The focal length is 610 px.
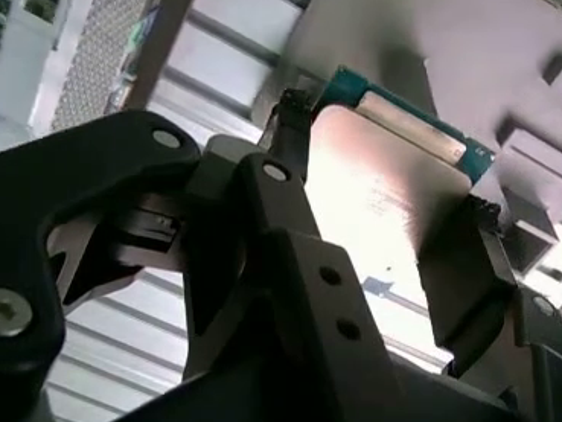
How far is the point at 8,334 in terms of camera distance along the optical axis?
6.5 centimetres

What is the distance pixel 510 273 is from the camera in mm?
126

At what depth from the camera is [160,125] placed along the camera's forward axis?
112 millimetres

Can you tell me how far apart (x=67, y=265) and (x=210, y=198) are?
0.027 m

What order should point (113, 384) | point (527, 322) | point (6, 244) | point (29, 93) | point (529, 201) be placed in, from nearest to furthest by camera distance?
1. point (6, 244)
2. point (527, 322)
3. point (29, 93)
4. point (529, 201)
5. point (113, 384)

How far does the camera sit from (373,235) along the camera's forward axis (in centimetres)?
15.9

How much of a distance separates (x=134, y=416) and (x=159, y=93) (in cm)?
35.0

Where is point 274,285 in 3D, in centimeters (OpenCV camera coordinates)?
(-0.1, 1.1, 8.6)

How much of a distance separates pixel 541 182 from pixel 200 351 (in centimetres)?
34.5

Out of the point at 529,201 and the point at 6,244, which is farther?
the point at 529,201

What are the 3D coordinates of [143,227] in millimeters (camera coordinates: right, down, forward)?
(-23, 3, 107)

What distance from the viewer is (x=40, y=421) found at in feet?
0.224

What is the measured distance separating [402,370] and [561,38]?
1.058 ft

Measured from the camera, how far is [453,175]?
0.147 metres

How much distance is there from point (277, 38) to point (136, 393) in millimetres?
340

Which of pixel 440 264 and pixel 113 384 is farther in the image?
pixel 113 384

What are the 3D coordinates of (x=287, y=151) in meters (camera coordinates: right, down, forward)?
(0.001, -0.012, 0.126)

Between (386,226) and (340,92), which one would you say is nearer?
(340,92)

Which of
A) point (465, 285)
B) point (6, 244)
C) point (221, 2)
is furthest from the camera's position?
point (221, 2)

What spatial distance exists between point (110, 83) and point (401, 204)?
0.221 meters

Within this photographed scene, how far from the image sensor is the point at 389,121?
139mm

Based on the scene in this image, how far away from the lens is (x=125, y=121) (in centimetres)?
10.7

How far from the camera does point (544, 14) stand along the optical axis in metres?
0.336
